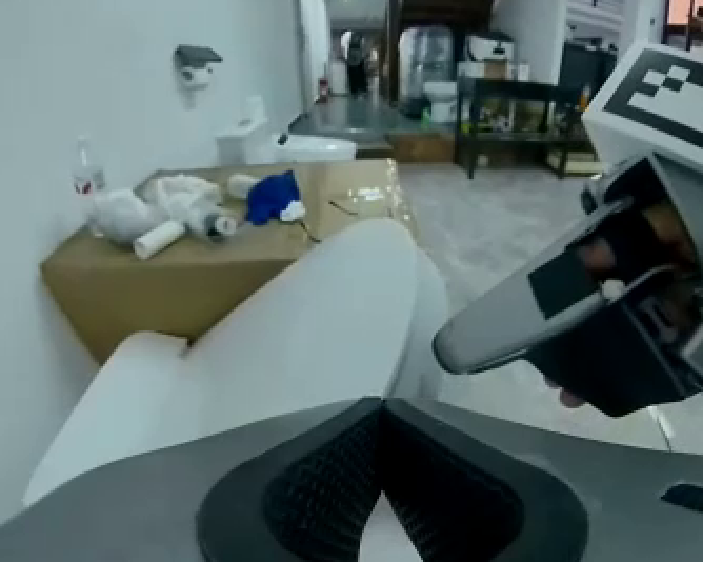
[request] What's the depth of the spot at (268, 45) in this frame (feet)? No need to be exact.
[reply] 7 feet
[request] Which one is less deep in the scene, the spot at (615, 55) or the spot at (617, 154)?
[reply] The spot at (617, 154)
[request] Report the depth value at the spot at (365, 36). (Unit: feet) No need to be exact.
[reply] 14 feet
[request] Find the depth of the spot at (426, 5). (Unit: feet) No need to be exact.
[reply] 11 feet
